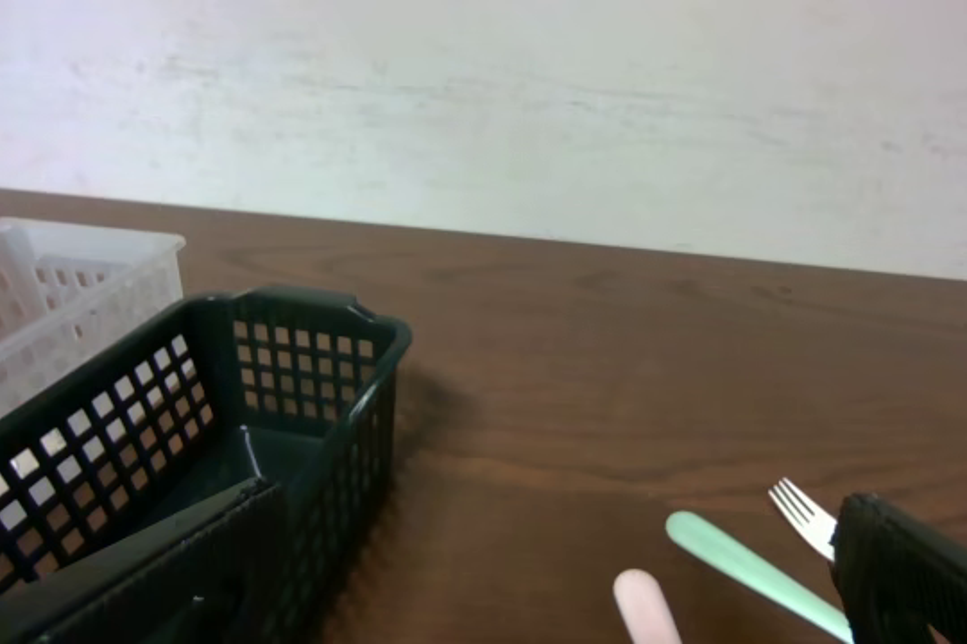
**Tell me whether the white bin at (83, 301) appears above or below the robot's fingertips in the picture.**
The white bin at (83, 301) appears above the robot's fingertips in the picture.

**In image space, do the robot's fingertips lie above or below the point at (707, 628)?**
In the shot, the robot's fingertips are above the point at (707, 628).

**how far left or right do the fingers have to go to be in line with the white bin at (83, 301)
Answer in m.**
The lateral move that lines the hand up with the white bin at (83, 301) is 0.242 meters to the left.

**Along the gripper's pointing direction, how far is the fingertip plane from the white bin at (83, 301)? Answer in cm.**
The white bin at (83, 301) lies ahead of the gripper tips, along the gripper axis, by 19.6 centimeters.

